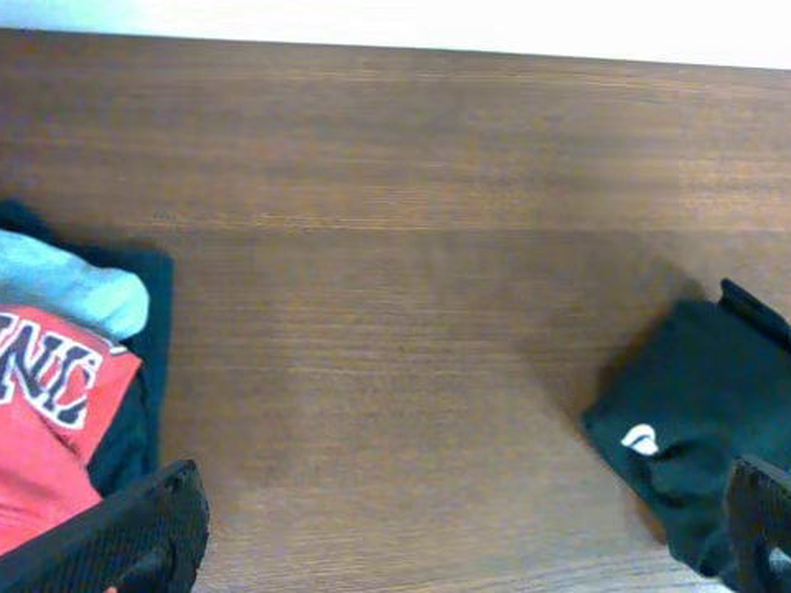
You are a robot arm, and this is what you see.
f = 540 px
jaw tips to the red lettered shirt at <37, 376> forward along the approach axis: 13.2 centimetres.
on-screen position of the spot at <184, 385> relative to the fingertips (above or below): Above.
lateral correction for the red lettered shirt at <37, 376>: Left.
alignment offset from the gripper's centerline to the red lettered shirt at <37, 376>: 19.8 centimetres to the left / 6.8 centimetres down.
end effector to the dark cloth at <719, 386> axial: 21.3 centimetres.
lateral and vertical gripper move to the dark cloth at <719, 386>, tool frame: 16.1 centimetres to the right / 13.0 centimetres down.
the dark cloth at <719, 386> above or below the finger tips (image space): Above.
